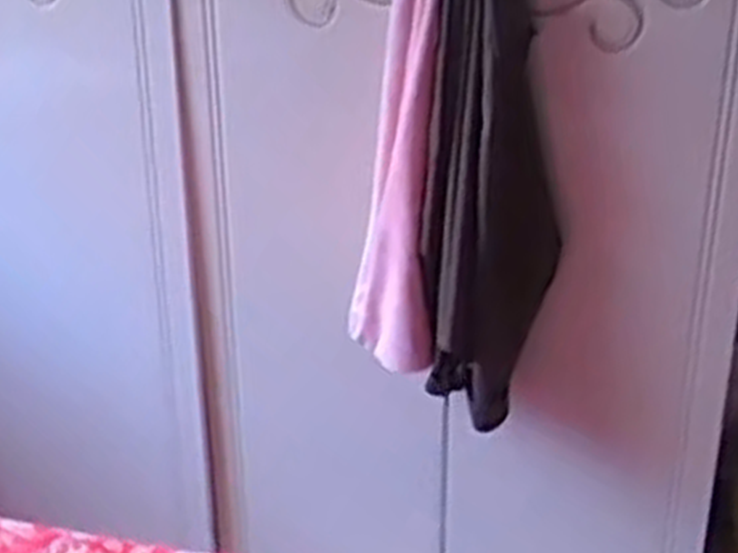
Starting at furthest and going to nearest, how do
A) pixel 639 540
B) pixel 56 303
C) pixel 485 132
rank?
pixel 56 303 → pixel 639 540 → pixel 485 132

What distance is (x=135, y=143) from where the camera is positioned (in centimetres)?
175.0

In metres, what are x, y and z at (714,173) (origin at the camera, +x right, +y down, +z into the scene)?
(0.395, -0.117, 1.432)

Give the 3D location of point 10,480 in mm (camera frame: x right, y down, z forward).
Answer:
(-601, 342, 2131)

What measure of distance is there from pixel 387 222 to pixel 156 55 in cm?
38.9

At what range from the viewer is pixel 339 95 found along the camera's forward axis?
1.606m

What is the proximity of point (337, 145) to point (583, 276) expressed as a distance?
35.6 cm

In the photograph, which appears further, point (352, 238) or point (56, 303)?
point (56, 303)

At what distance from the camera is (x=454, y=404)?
167.0 cm

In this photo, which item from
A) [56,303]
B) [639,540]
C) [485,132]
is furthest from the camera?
[56,303]

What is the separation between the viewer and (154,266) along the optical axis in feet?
6.035

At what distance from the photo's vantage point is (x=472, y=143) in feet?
5.132

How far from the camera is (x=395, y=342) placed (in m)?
1.660

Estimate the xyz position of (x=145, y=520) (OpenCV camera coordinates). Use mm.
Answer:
(-369, 403, 2084)

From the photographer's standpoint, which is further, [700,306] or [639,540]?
[639,540]

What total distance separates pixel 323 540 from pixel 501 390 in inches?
19.07

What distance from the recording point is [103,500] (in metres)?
2.091

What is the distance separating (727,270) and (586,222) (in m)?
0.182

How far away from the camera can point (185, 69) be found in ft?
5.553

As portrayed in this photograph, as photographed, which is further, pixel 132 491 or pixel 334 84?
pixel 132 491

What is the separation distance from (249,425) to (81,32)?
2.034 ft

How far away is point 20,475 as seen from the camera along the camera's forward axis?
6.950ft

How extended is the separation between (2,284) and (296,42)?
0.664 m
